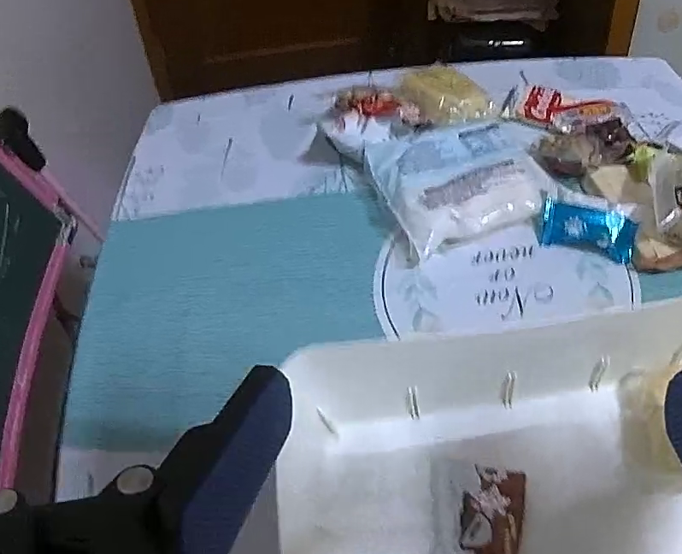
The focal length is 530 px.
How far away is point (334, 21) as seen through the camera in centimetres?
148.7

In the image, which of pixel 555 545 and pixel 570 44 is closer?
pixel 555 545

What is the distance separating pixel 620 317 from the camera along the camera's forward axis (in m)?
0.257

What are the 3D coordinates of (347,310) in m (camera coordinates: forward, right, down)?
(0.385, 0.004, 0.025)

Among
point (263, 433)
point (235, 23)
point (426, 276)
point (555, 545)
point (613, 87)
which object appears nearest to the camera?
point (263, 433)

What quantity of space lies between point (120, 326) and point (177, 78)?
1.470m

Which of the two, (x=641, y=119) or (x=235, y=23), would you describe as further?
(x=235, y=23)

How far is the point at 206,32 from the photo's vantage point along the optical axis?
1.512m

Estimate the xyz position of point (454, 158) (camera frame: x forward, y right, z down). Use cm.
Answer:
(42.3, 9.3, -9.9)

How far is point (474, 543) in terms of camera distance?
264 millimetres

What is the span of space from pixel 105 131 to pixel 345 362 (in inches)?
52.49

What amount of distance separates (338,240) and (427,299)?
0.093 meters

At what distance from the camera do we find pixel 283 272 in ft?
1.366

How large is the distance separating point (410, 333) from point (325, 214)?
139mm

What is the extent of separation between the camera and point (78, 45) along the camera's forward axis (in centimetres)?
115.3

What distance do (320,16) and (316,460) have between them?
4.866 ft

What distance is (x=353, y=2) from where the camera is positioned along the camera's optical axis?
1433 mm

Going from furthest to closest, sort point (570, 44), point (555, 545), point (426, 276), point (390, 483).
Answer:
point (570, 44) → point (426, 276) → point (390, 483) → point (555, 545)

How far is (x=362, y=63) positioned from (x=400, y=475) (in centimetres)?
152.8

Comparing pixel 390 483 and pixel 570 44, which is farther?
pixel 570 44

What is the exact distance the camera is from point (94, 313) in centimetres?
42.0

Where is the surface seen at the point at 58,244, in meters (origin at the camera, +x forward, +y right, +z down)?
(0.666, -0.404, -0.036)

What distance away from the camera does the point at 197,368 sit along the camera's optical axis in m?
0.375
